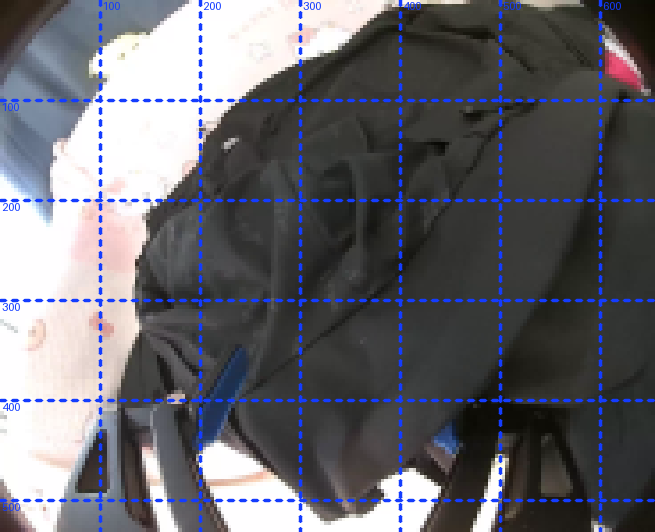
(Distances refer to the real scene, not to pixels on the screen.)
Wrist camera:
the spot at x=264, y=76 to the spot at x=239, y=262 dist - 0.580 m
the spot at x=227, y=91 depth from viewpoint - 0.456 m
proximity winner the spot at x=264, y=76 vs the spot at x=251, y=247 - the spot at x=251, y=247
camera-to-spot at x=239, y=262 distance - 0.153 m
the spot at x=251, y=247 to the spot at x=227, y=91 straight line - 0.559 m
